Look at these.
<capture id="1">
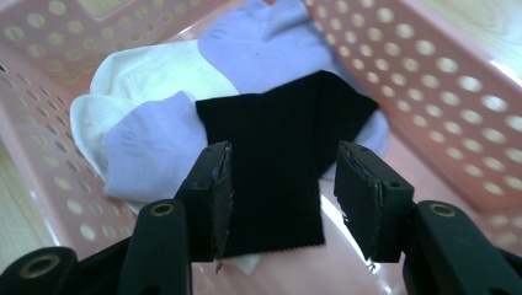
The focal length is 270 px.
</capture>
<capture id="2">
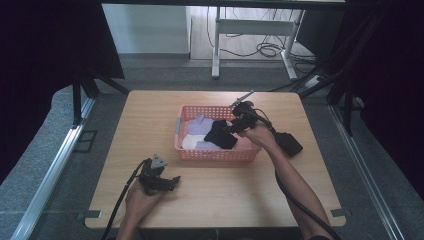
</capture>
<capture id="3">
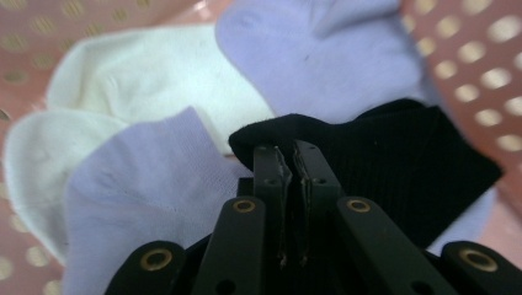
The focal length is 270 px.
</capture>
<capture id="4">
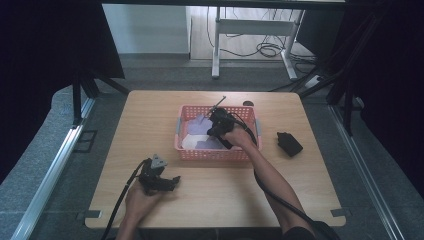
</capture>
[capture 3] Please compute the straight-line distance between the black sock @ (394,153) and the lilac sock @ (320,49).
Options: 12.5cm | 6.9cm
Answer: 6.9cm
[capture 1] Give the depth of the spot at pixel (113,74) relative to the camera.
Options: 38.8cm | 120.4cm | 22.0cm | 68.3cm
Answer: 22.0cm
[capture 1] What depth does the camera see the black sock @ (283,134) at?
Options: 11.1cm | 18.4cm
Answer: 18.4cm
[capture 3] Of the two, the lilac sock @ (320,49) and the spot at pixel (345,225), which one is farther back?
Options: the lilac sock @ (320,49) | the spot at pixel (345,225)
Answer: the lilac sock @ (320,49)
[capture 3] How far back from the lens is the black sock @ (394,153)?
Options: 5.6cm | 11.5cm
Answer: 11.5cm
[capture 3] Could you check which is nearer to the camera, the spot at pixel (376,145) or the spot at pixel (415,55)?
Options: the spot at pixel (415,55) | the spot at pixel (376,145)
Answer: the spot at pixel (376,145)
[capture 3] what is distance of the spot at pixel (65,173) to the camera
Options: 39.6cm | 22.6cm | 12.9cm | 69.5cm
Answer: 12.9cm
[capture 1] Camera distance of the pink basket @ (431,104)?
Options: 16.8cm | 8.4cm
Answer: 16.8cm
